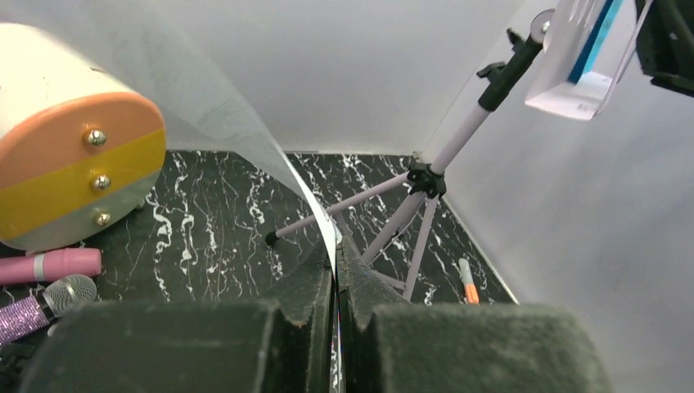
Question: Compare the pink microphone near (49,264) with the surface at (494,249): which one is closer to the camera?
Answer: the pink microphone near (49,264)

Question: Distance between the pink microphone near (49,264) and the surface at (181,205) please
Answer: 220 mm

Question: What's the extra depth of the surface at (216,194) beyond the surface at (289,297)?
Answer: 612 mm

